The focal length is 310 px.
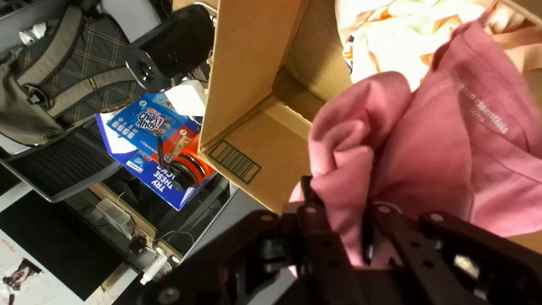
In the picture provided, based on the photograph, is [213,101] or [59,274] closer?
[213,101]

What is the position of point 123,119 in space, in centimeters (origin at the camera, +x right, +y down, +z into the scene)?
(-32.6, -7.5, 68.0)

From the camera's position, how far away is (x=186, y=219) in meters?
2.461

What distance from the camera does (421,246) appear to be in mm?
97

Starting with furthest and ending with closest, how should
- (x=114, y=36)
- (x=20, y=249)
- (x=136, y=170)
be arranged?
(x=20, y=249) > (x=114, y=36) > (x=136, y=170)

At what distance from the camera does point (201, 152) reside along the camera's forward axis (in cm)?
46.5

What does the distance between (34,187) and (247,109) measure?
1641 millimetres

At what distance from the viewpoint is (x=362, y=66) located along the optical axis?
0.423 m

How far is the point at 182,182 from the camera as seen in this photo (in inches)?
22.91

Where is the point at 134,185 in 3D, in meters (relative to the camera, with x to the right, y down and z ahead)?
(-0.880, 0.200, 1.985)

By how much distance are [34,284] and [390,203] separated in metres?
2.870

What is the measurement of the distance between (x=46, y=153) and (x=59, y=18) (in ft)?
3.249

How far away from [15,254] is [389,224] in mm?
2938

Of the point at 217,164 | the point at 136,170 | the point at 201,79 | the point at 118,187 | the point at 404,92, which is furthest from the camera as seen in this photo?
the point at 118,187

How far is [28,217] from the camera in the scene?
219.0 cm

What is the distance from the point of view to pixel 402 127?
0.505ft

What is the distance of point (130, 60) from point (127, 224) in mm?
1831

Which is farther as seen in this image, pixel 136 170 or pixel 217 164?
pixel 136 170

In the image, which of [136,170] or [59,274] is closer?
[136,170]

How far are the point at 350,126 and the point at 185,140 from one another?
600mm

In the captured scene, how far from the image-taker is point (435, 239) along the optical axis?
11.6cm

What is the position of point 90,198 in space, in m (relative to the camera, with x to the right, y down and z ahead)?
(-1.349, 0.331, 2.313)

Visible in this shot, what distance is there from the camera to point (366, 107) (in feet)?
0.505
